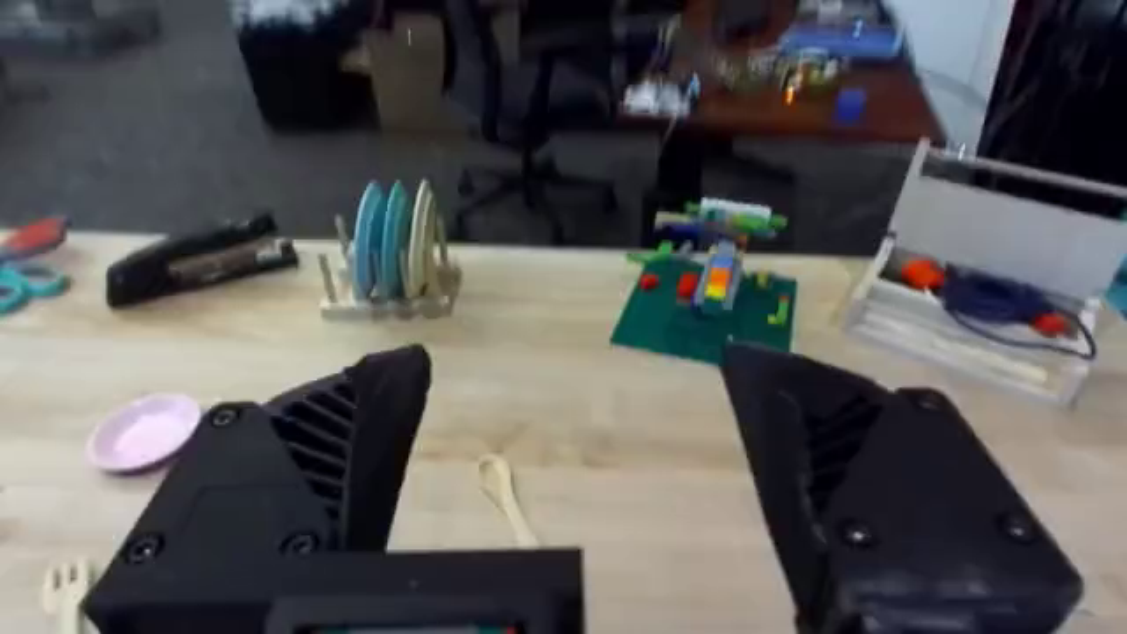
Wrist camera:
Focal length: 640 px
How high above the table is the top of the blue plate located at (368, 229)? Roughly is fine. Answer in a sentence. Its top is 11 centimeters up.
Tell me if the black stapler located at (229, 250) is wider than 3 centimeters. Yes
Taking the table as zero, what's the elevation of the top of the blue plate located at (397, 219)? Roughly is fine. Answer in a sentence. Its top is 11 centimeters up.
